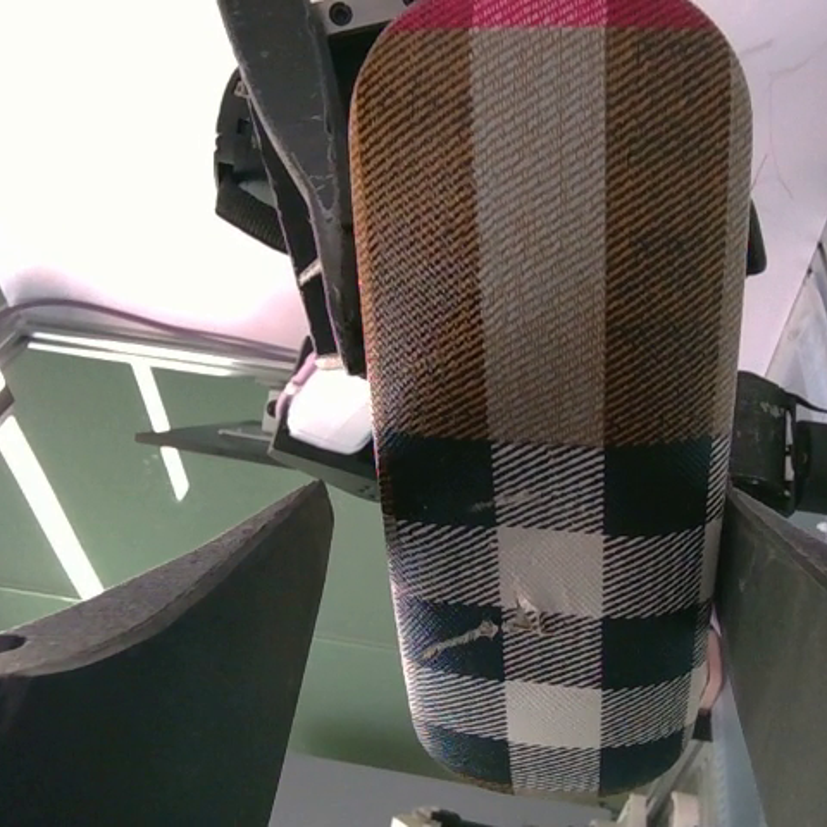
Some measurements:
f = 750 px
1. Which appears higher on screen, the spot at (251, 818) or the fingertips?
the fingertips
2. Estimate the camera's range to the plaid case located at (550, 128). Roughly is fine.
10 cm
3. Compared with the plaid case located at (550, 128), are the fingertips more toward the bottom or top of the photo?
bottom
